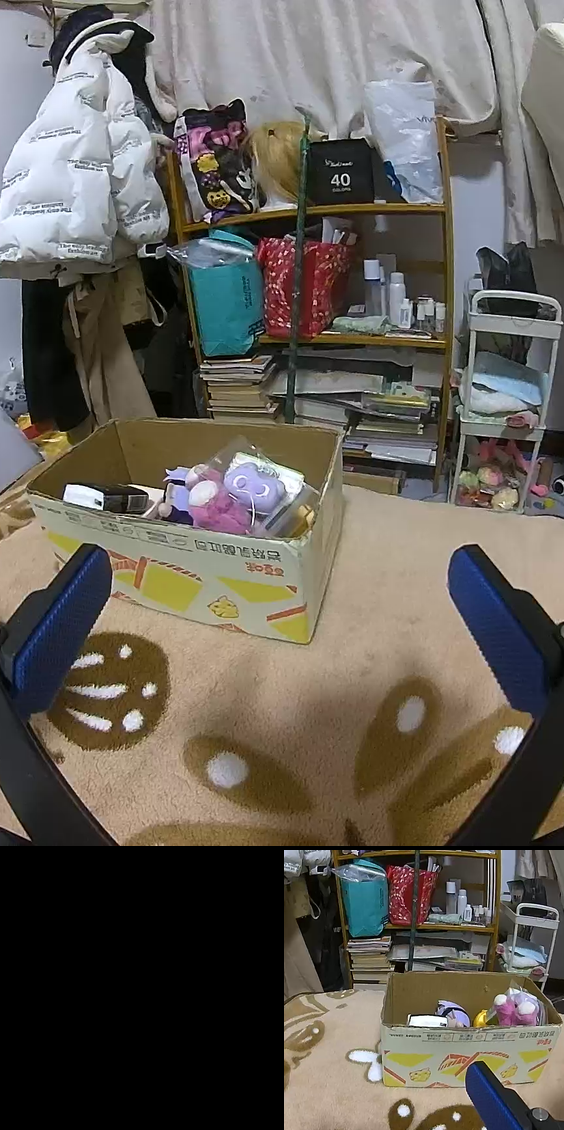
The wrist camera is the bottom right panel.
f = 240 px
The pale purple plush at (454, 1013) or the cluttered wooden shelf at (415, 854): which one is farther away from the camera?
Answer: The cluttered wooden shelf is deeper.
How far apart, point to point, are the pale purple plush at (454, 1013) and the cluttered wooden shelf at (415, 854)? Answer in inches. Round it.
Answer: roughly 30in
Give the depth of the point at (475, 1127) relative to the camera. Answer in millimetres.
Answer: Approximately 270mm.
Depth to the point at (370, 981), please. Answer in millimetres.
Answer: Roughly 1129mm from the viewpoint.
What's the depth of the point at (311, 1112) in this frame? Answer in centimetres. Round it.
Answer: Approximately 26cm.
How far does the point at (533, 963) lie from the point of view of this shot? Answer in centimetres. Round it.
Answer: It's 93cm away.
